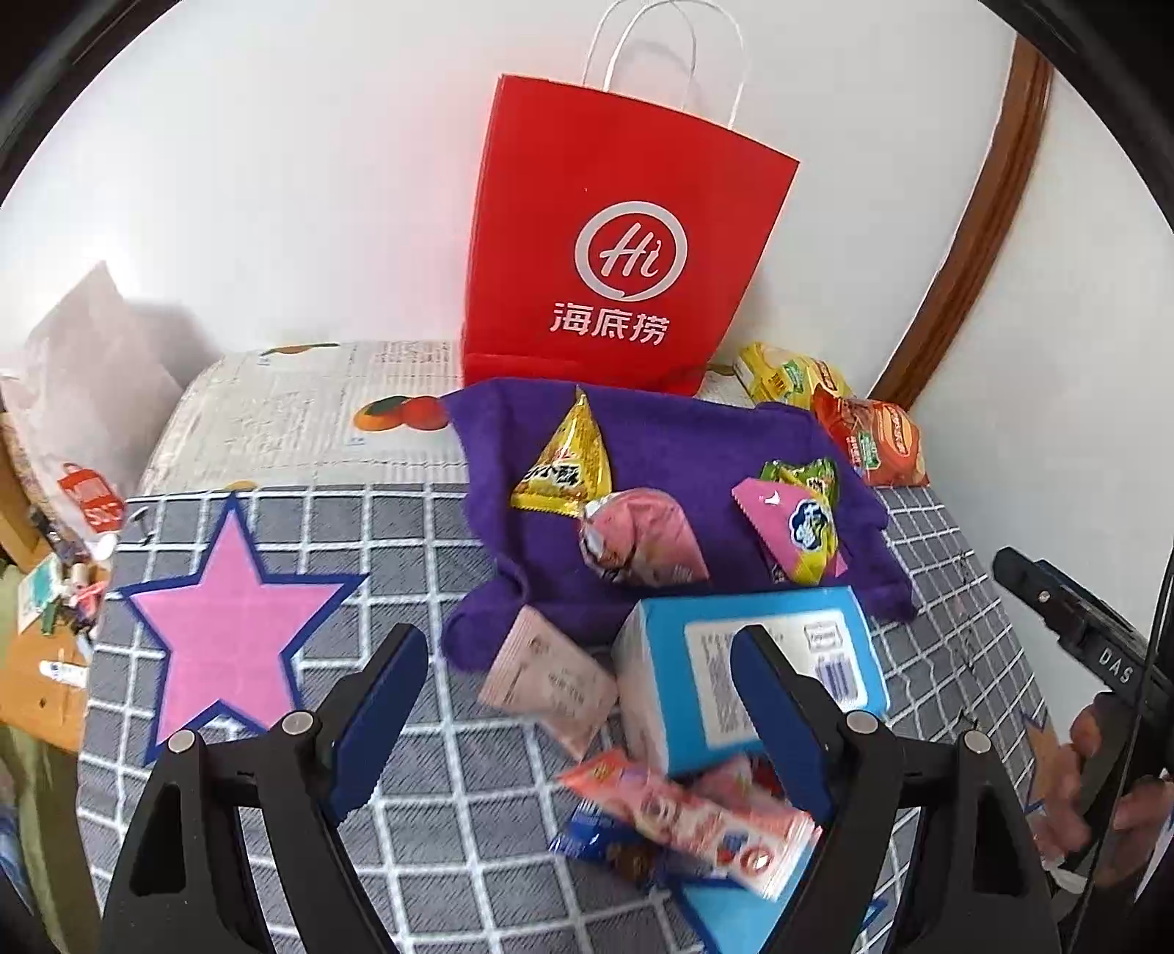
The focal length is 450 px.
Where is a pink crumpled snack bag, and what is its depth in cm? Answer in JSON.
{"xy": [646, 539], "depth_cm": 26.3}
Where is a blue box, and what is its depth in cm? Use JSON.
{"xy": [713, 685], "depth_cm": 19.5}
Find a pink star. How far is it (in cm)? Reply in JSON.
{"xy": [227, 624], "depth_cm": 20.3}
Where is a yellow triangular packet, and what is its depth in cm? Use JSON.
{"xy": [565, 470], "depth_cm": 29.5}
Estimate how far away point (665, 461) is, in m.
0.373
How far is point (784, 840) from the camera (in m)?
0.137
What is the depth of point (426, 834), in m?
0.169
